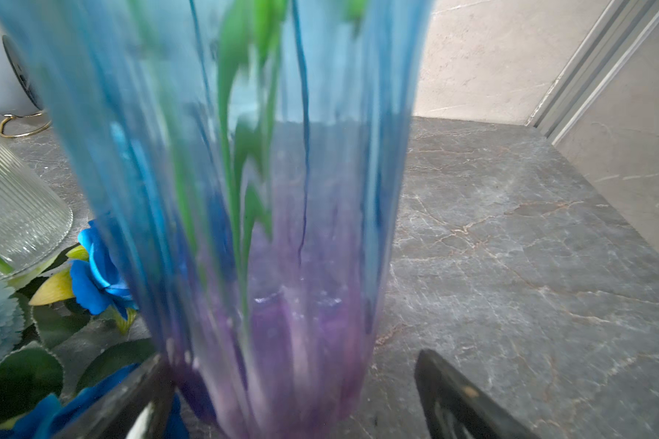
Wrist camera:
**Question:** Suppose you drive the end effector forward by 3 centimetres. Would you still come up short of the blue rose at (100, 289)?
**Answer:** yep

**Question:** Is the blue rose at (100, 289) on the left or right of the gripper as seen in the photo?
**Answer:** left

